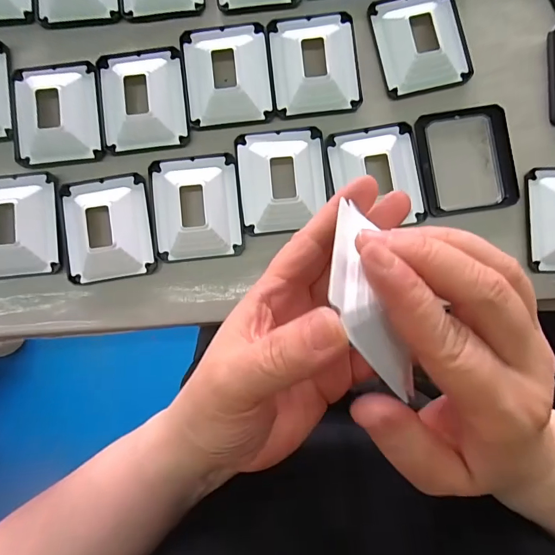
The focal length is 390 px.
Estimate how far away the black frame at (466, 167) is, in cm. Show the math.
Edge pixels: (457, 110), (474, 211)
Actual size ≈ 7.9 cm
Size in the image = √((474 − 457)² + (211 − 110)²) = 102 px
Depth = focal length × actual size / size in the image = 390 × 7.9 / 102 = 30.2 cm
